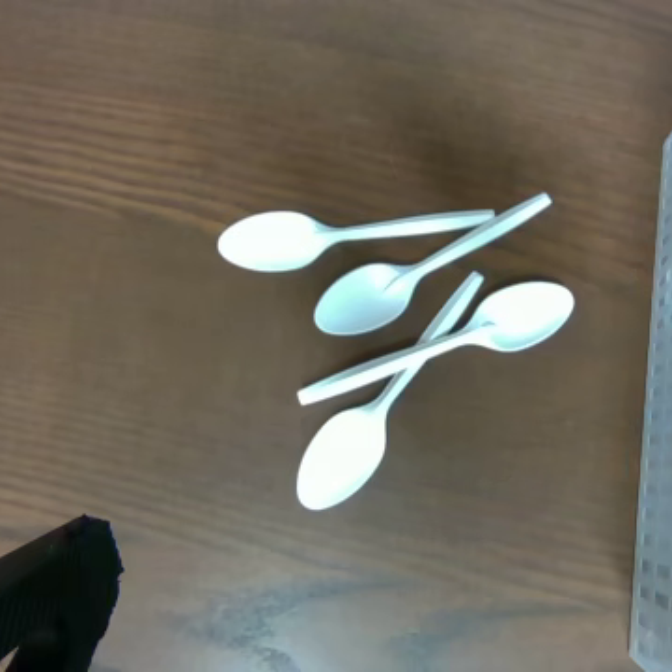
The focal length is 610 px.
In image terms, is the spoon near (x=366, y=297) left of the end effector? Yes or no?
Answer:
Yes.
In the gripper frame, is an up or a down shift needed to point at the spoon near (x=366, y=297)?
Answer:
Down.
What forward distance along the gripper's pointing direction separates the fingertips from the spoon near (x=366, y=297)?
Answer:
About 25.8 centimeters.
